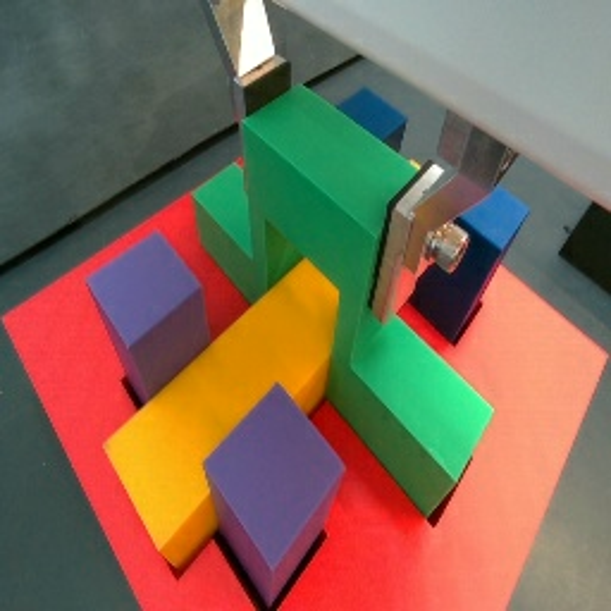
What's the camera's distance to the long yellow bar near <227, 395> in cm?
14.5 centimeters

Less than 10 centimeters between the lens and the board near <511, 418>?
no

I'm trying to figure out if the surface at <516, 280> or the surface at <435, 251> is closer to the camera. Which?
the surface at <435, 251>

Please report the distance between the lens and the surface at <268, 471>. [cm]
10.6 centimeters

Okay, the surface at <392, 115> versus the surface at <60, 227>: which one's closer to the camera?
the surface at <392, 115>

